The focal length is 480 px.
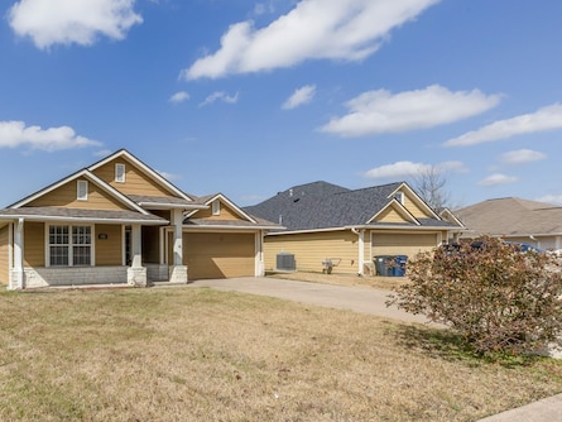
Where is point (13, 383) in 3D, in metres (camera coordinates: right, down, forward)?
(-3.22, 2.07, 5.75)

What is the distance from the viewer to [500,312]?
23.3 ft

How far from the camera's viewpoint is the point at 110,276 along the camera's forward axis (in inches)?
714

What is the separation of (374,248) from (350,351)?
18.0m

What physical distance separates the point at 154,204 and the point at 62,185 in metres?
3.90

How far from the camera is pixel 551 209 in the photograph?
114 ft

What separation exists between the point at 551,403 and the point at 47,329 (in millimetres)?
8452

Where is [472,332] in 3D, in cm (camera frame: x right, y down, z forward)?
(279, 177, 725)

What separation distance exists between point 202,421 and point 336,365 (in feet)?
8.50

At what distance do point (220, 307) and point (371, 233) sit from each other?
14045 millimetres

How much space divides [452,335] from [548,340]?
2.17 meters

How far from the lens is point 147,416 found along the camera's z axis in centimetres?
480

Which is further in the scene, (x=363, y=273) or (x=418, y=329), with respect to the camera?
(x=363, y=273)

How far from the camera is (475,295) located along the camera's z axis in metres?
7.09

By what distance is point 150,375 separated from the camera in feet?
20.2

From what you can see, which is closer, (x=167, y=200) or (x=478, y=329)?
(x=478, y=329)

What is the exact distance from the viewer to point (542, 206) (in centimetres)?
3938

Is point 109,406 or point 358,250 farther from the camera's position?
point 358,250

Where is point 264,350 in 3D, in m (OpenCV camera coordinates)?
(-0.27, 2.19, 7.67)

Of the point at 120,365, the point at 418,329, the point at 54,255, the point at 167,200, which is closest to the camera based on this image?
the point at 120,365

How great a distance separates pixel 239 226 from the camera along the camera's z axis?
2293cm

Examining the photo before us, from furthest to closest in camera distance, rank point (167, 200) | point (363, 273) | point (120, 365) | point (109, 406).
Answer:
1. point (363, 273)
2. point (167, 200)
3. point (120, 365)
4. point (109, 406)

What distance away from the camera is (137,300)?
1413cm
